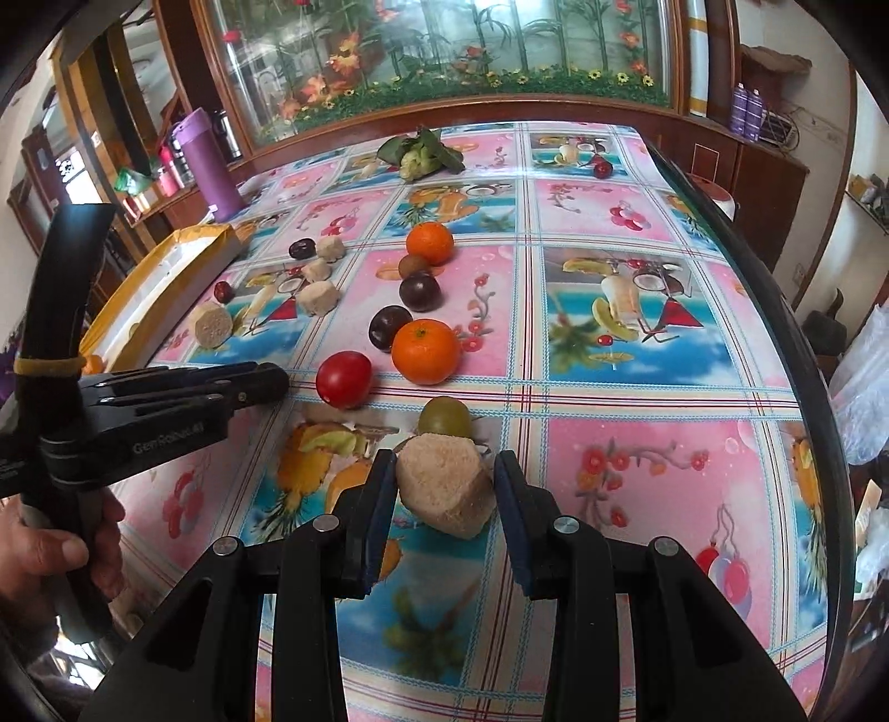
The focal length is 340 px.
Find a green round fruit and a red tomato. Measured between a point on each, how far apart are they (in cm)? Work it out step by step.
Green round fruit: at (445, 417), depth ≈ 14.7 cm
Red tomato: at (344, 379), depth ≈ 16.7 cm
Offset in the image plane ≈ 5.3 cm
Depth offset = 16.7 − 14.7 = 2.0 cm
Straight-line distance = √(offset in the image plane² + depth offset²) = √(5.3² + 2.0²) = 5.7 cm
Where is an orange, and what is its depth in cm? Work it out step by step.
Position in the image: (424, 347)
Edges: (391, 351), (460, 351)
Size in pixels = 460 − 391 = 69 px
Real size ≈ 3.5 cm
Depth = focal length × real size ÷ size in pixels = 340 × 3.5 ÷ 69 = 17.2 cm
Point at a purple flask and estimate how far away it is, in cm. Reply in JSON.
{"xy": [195, 136], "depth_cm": 34.7}
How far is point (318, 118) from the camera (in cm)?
104.0
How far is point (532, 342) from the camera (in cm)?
18.9
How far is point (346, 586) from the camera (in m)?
0.06
